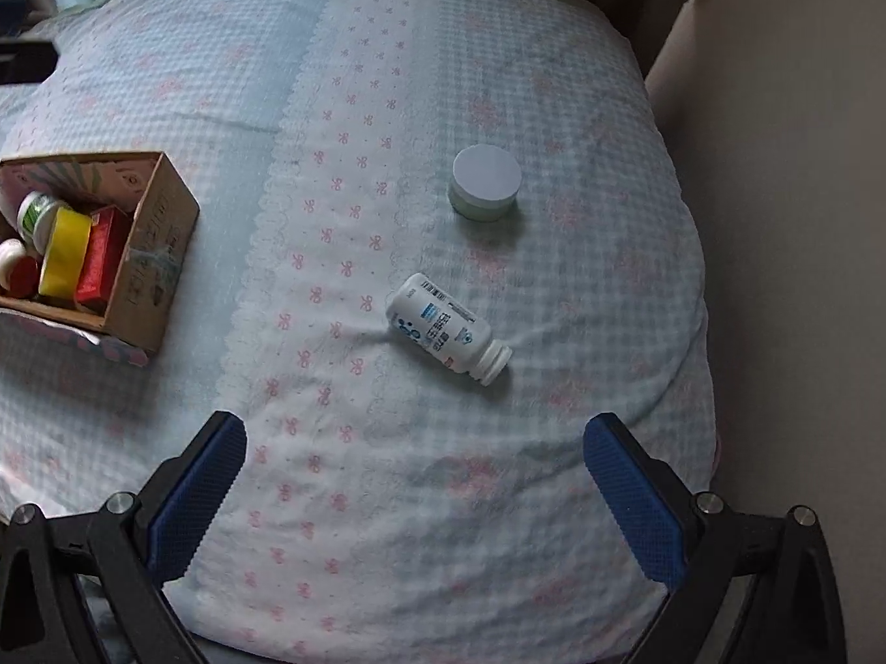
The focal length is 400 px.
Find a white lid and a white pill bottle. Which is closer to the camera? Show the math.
White lid: at (486, 182), depth ≈ 36.2 cm
White pill bottle: at (444, 328), depth ≈ 31.6 cm
Compare the depths: 31.6 < 36.2
Closer to the camera: white pill bottle
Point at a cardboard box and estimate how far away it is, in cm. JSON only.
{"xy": [157, 255], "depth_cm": 30.7}
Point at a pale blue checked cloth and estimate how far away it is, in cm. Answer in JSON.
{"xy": [345, 117], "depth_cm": 42.0}
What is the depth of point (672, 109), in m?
0.621
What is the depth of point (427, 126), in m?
0.424
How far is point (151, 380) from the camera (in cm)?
32.0
